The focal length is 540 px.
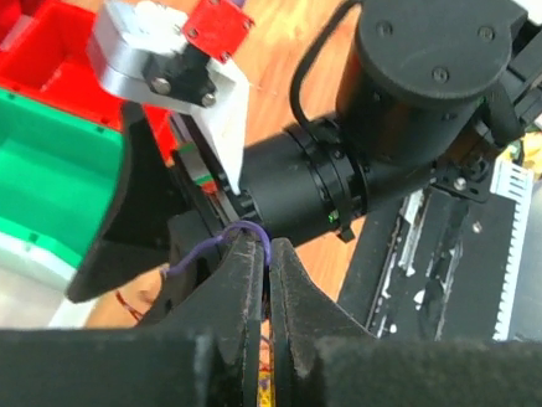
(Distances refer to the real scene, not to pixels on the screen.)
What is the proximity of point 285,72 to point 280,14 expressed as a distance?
0.313 feet

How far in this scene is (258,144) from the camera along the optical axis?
9.96 inches

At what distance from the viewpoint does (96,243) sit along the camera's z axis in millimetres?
284

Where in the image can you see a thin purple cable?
(211, 242)

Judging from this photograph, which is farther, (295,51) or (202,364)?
(295,51)

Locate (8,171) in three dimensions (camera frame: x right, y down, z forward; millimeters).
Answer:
(-262, -32, 529)

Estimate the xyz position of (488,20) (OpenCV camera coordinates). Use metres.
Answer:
(0.080, -0.068, 0.195)

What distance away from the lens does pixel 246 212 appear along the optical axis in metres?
0.216

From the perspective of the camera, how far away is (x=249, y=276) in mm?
108

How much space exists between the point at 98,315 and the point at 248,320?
43.5cm

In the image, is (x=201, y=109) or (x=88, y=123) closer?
(x=201, y=109)

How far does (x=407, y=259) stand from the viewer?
1.811 feet

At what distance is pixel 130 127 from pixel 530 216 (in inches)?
19.48

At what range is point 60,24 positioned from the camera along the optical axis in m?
0.548

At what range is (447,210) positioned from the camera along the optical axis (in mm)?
582

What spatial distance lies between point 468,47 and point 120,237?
0.635ft

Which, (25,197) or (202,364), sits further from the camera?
(25,197)

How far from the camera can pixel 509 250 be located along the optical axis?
56.8cm
